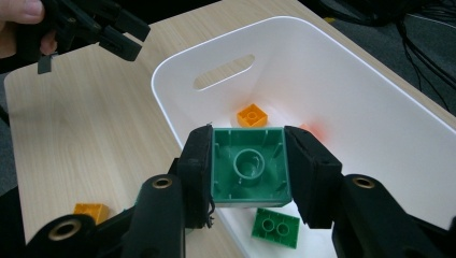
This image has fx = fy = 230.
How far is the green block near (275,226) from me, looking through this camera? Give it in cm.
25cm
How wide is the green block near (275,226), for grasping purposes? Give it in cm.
3cm
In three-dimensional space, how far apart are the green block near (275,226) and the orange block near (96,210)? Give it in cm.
21cm
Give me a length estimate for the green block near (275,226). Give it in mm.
46mm
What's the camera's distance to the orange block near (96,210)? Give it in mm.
273mm
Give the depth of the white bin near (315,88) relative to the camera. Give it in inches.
11in
